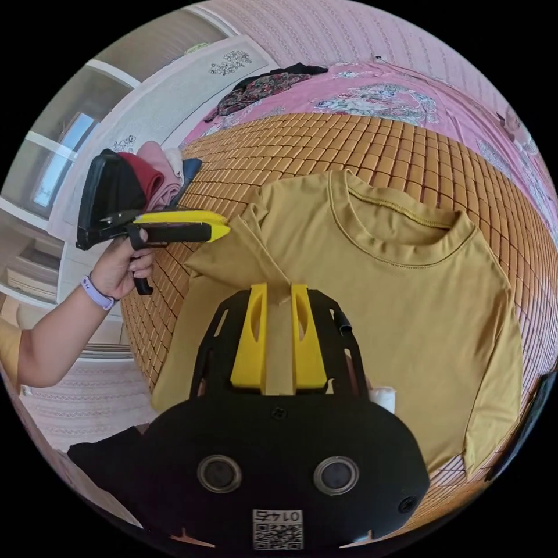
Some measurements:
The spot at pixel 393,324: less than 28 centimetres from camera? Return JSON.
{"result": true}

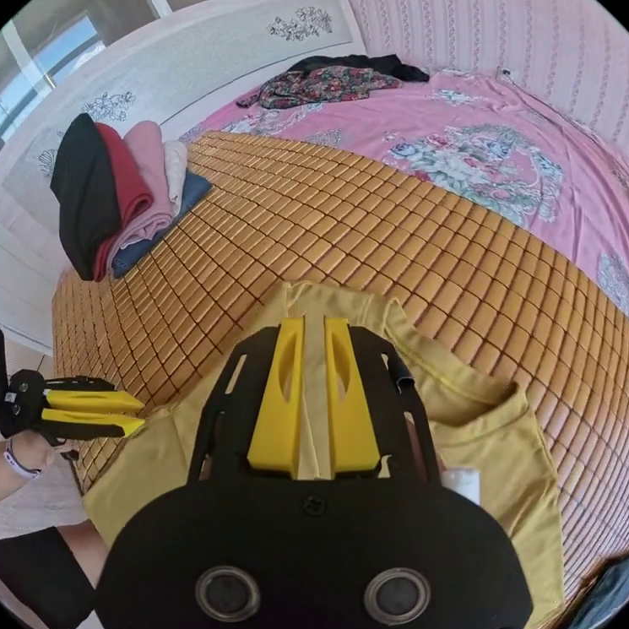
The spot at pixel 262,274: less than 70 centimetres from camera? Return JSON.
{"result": true}

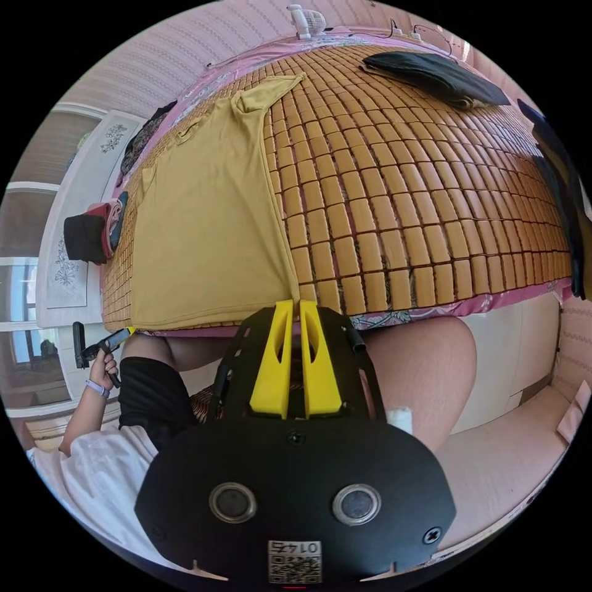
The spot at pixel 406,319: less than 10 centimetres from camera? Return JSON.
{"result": false}

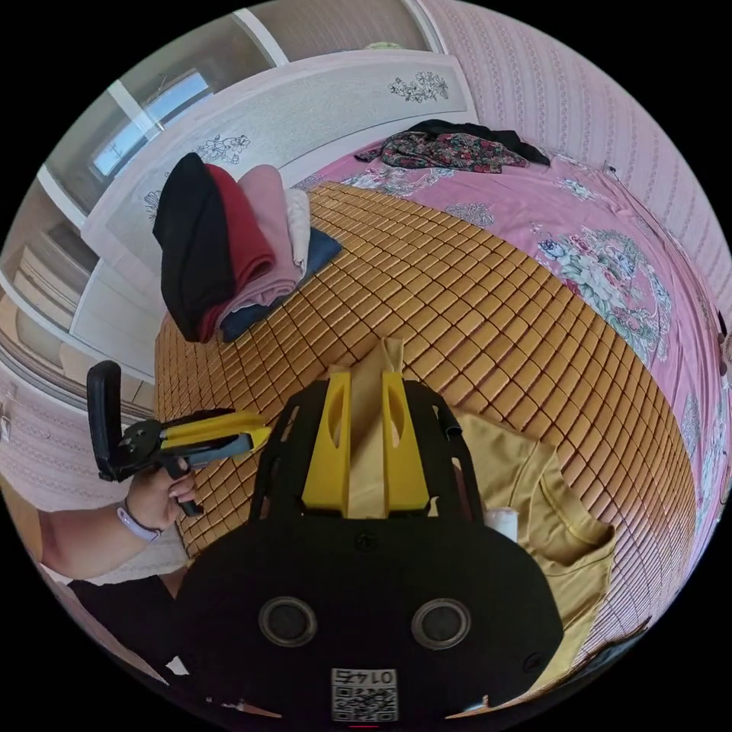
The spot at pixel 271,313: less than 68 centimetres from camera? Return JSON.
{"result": true}

